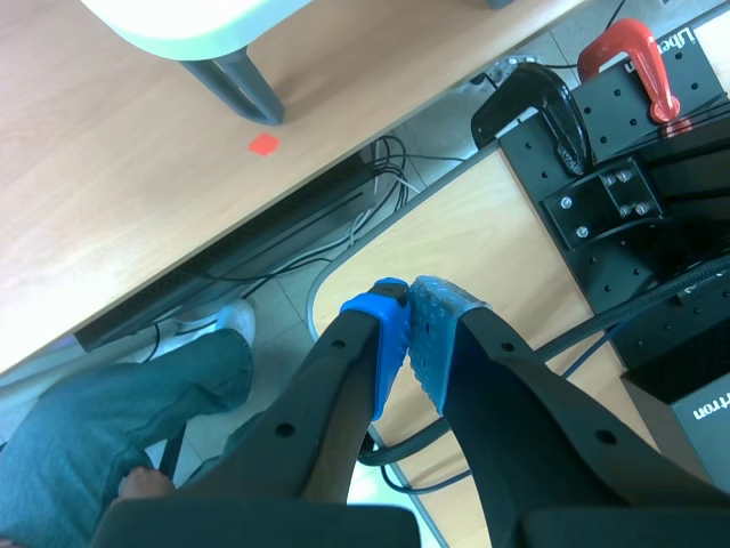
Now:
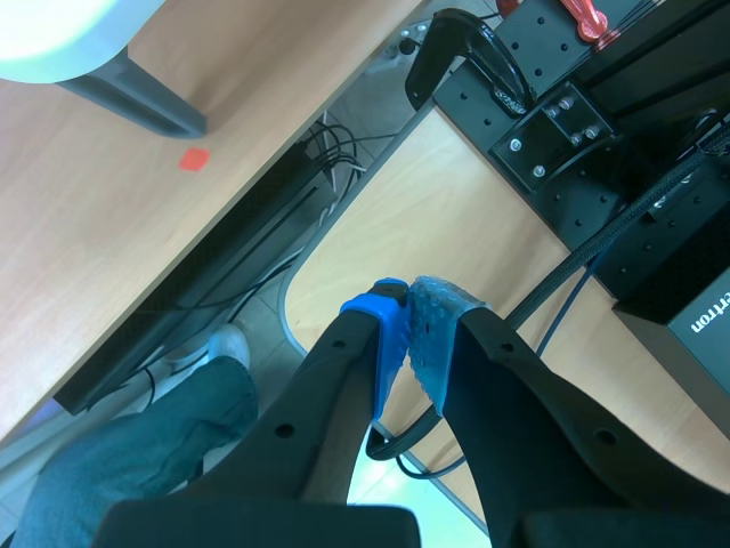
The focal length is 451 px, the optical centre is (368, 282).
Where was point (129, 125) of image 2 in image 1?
[213, 99]
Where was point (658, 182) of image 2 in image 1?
[693, 269]
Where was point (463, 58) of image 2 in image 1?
[536, 110]
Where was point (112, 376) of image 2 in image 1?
[130, 323]
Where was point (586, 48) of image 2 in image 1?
[654, 128]
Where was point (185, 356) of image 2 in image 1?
[193, 320]
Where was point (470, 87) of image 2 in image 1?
[536, 139]
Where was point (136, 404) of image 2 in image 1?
[137, 355]
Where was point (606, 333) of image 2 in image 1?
[608, 399]
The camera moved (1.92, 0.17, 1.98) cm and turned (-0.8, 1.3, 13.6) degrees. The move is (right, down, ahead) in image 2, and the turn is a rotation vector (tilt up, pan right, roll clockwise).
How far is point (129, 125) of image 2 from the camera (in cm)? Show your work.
Match in image 1: (213, 99)
Lens distortion: small
Corrected for the turn = (213, 99) rotated by (0.8, -1.3, -13.6) degrees = (161, 133)
Shift in x = 161 - 129 = 32 px
Pixels from centre = 161 - 368 = -207 px
Depth = (focal length * move right - pixels from centre * move ahead) / shift = (451 * 1.92 - (-207) * 1.98) / 32 = (865.92 - (-409.86)) / 32 = 1275.78 / 32 = 39.9 cm
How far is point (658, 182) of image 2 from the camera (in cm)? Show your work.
Match in image 1: (693, 269)
Lens distortion: small
Corrected for the turn = (693, 269) rotated by (0.8, -1.3, -13.6) degrees = (666, 189)
Shift in x = 666 - 658 = 8 px, too small to triangulate
Depth by eye ≈ 34.0 cm
